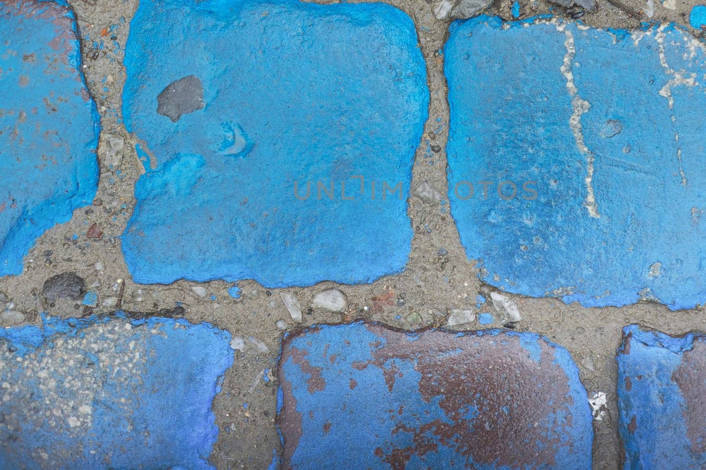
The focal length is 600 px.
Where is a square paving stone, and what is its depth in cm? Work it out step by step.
Position in the image: (272, 140)
Edges: (138, 181), (427, 97)
Size in pixels = √((427 - 138)² + (181 - 97)²) = 301 px
Actual size ≈ 10.0 cm
Distance from the camera = focal length · actual size / size in pixels = 600 · 10.0 / 301 = 19.9 cm
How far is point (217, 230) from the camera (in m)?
0.199
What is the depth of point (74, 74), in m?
0.200
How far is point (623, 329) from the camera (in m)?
0.200
